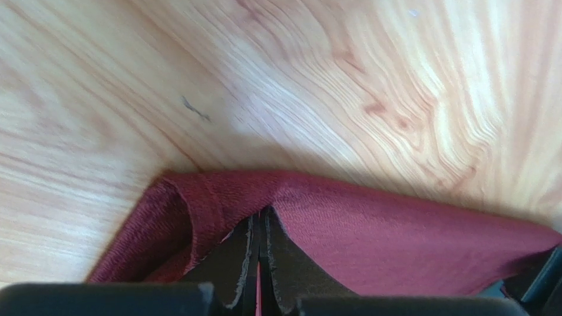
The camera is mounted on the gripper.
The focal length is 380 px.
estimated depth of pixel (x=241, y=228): 11.3 centimetres
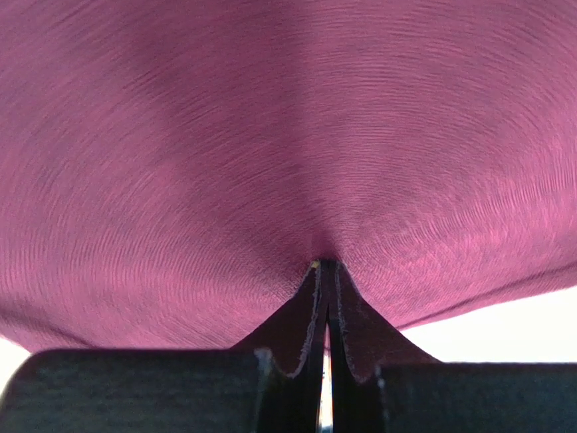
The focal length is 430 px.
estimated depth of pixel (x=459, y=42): 9.4 centimetres
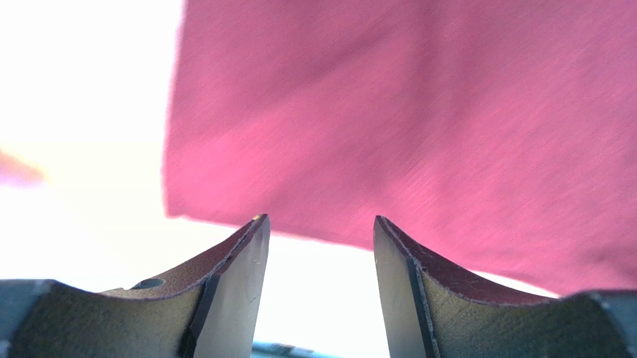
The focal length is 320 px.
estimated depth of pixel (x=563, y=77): 18.3 centimetres
